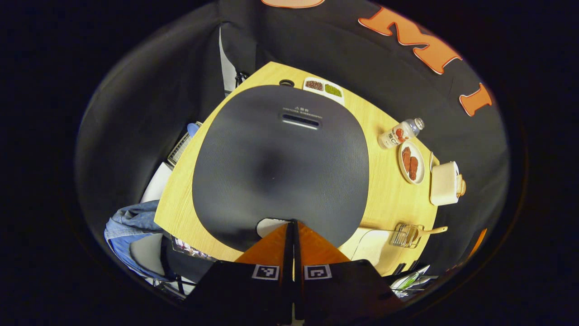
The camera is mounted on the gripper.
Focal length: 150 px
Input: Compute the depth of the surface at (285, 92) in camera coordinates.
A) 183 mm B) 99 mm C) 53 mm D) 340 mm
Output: A) 183 mm
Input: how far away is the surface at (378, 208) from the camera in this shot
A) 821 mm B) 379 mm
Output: B) 379 mm
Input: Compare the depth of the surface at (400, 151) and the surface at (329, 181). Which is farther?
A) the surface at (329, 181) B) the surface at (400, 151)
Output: B) the surface at (400, 151)
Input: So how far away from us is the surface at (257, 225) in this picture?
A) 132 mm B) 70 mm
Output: A) 132 mm
